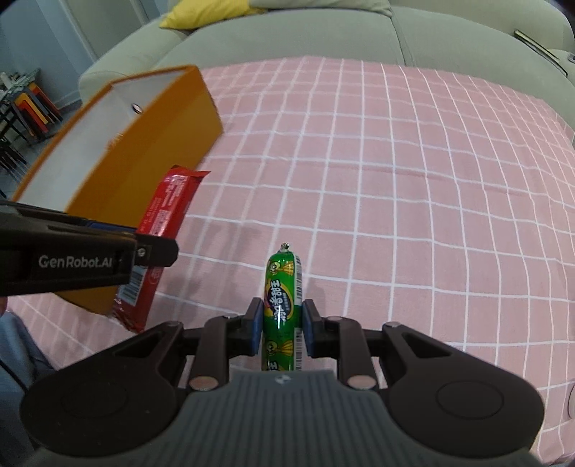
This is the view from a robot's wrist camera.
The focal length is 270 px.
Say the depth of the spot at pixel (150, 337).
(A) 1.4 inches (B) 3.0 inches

B

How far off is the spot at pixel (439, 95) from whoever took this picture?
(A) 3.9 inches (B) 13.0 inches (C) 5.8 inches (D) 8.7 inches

B

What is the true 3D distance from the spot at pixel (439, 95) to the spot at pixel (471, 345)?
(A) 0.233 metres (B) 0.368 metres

B

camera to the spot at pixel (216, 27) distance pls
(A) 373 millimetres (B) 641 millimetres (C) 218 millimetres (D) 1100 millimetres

B

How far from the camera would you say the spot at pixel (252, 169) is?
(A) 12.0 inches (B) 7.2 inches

A

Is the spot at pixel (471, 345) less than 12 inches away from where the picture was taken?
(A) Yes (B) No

A

